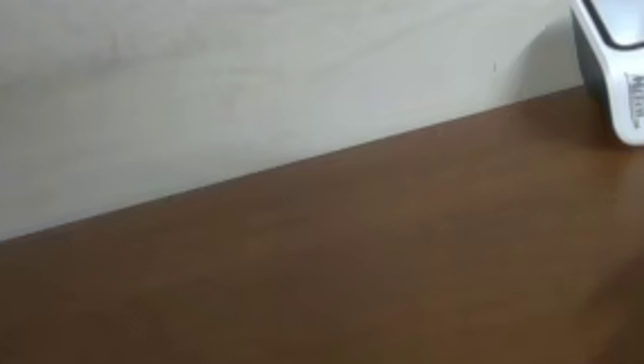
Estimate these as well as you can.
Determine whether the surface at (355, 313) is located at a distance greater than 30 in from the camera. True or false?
false
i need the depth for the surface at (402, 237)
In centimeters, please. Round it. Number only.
49
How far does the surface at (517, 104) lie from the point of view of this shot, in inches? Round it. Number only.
25
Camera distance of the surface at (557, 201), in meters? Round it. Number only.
0.47
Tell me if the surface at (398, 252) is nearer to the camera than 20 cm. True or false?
false
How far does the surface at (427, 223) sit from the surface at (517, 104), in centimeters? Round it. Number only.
19
